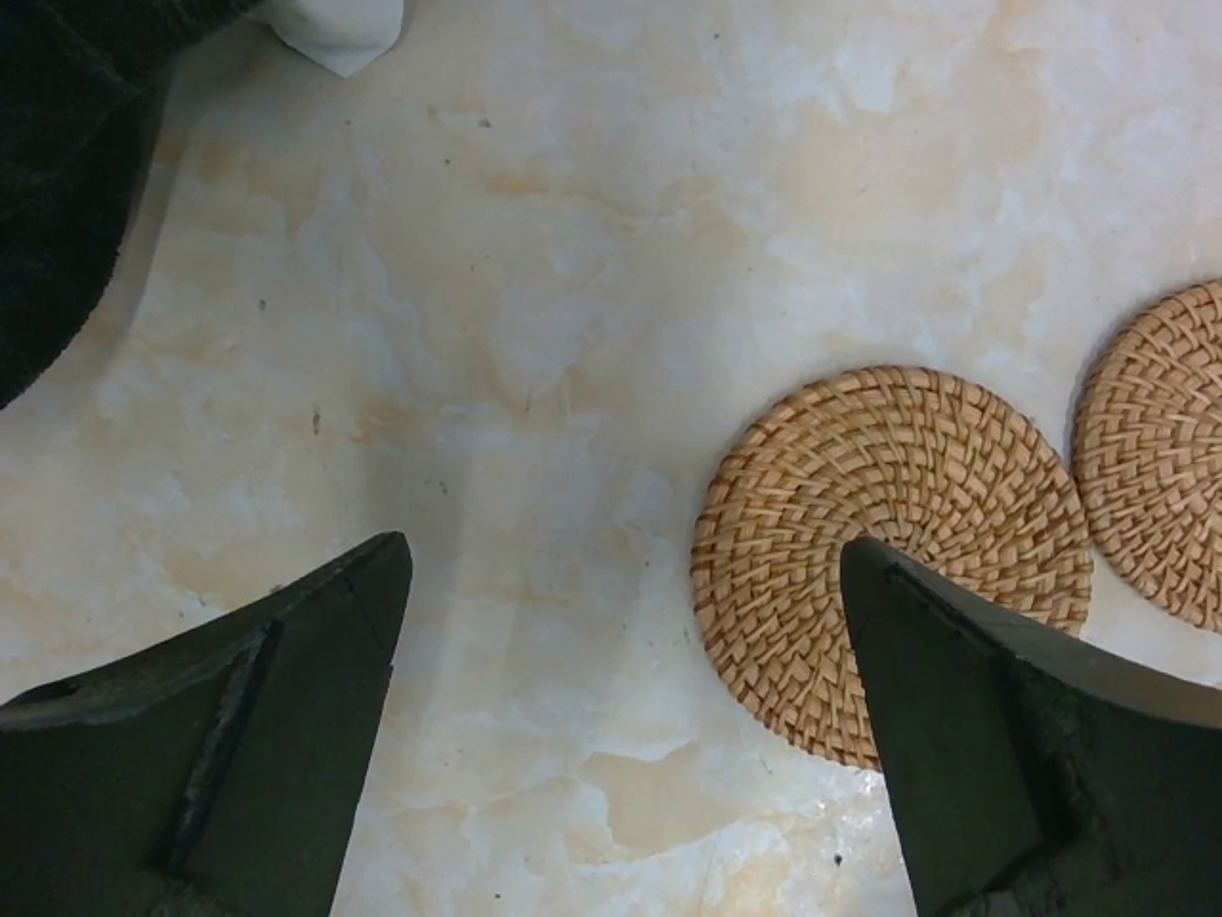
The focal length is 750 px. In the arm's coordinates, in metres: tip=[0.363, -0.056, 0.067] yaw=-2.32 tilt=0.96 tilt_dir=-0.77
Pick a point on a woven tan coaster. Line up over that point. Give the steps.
Woven tan coaster: at (913, 459)
Going straight down, the gripper lands at: (621, 548)
Gap right in the image ~ 0.077 m
Gap up in the image ~ 0.023 m
Image right, in the arm's axes = (cos(yaw), sin(yaw)) = (cos(-2.32), sin(-2.32)) = (-0.681, -0.732)
Image up, in the arm's axes = (-sin(yaw), cos(yaw)) = (0.732, -0.681)
Move = gap right * image right + gap up * image up = 0.077 * (-0.681, -0.732) + 0.023 * (0.732, -0.681) = (-0.036, -0.072) m
Goal = tip + move = (0.363, -0.056) + (-0.036, -0.072) = (0.327, -0.128) m
Length of the move = sqrt((-0.036)**2 + (-0.072)**2) = 0.080 m
Lined up before the move (within 0.02 m)? 0.080 >= 0.02, so no
